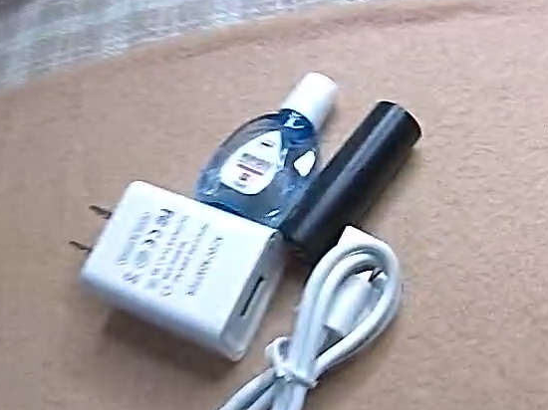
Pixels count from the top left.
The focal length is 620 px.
### Suppose each object is pasted where the other one was. Is the black cylinder seen at x=355, y=177 now to the right or left of the small blue bottle seen at x=266, y=159?
left

### A tray lid slides in from the camera's right side. Which is hidden last: the black cylinder seen at x=355, y=177 or the small blue bottle seen at x=266, y=159?
the small blue bottle

